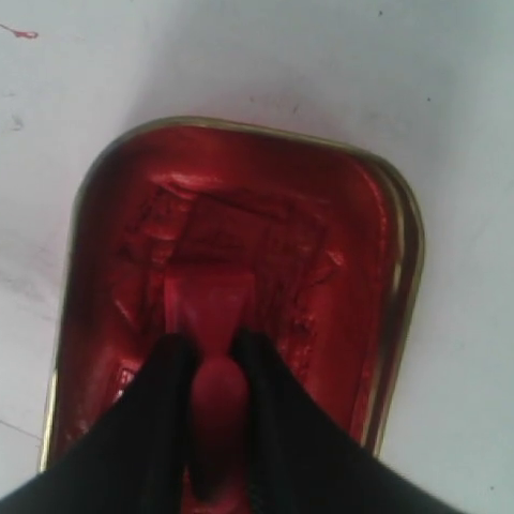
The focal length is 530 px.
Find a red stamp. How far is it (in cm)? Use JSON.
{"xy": [207, 303], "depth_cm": 10.7}
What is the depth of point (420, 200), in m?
0.14
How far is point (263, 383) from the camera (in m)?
0.09
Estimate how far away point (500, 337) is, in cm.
14.9
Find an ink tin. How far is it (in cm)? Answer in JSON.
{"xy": [407, 246], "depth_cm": 13.6}
